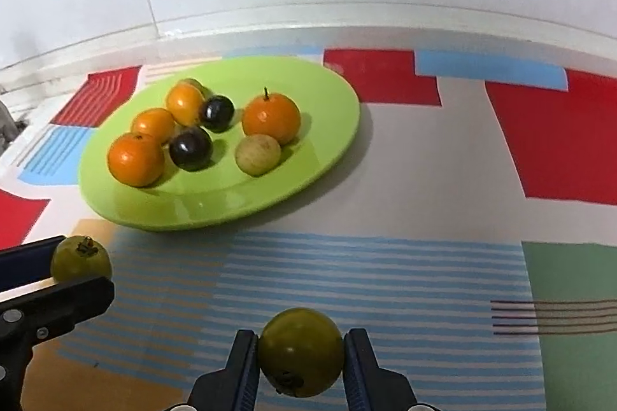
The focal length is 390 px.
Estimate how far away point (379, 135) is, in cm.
27.5
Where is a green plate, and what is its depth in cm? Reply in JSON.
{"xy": [211, 195], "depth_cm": 23.7}
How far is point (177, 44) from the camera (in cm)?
36.8
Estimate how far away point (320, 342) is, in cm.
10.8
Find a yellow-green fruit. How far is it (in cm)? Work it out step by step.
Pixel: (300, 350)
Edges: (257, 352), (343, 352)
Span in pixels = 343 − 257 = 86 px
Actual span ≈ 2.5 cm
Distance = focal length × actual span / span in pixels = 390 × 2.5 / 86 = 11.3 cm
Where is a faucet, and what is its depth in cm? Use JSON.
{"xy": [2, 126], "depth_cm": 37.8}
